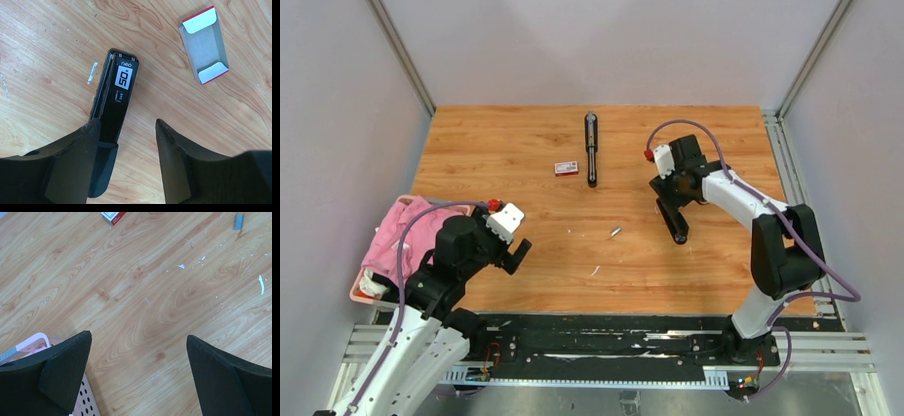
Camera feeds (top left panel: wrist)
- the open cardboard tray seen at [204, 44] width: 4.3 centimetres
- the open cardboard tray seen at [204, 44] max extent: 7.5 centimetres
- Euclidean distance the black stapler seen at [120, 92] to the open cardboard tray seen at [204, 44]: 11.2 centimetres
